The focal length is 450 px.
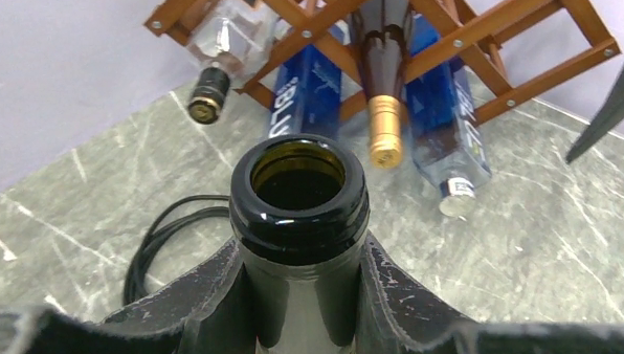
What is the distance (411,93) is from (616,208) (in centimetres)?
27.3

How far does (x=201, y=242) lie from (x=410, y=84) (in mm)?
298

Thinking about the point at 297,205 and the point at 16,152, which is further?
the point at 16,152

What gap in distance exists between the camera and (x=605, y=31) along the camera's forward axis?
43.6 centimetres

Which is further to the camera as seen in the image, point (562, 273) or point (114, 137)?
point (114, 137)

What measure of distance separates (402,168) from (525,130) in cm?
19.0

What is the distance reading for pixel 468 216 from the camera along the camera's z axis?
50.0 centimetres

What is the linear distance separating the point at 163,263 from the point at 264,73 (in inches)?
8.92

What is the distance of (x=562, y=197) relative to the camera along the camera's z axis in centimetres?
51.9

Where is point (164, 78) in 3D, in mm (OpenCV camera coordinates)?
(-202, -136, 633)

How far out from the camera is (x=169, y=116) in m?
0.609

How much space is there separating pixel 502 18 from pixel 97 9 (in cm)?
43.5

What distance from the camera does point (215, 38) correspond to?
0.431 m

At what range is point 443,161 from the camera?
1.401 ft

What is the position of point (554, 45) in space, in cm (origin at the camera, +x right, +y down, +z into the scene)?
(34.6, -18.8, 62.9)

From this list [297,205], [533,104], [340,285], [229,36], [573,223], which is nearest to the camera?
[340,285]

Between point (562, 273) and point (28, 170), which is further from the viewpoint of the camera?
point (28, 170)

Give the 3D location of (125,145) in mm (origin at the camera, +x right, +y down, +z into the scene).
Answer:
(-233, -40, 574)

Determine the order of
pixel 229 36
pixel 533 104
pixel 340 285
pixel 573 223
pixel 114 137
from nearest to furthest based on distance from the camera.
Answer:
pixel 340 285 < pixel 229 36 < pixel 573 223 < pixel 114 137 < pixel 533 104

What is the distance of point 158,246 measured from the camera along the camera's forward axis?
1.542ft

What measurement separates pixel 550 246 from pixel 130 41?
0.545 metres

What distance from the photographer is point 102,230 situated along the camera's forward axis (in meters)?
0.487

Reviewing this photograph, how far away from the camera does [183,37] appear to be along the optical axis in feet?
1.580
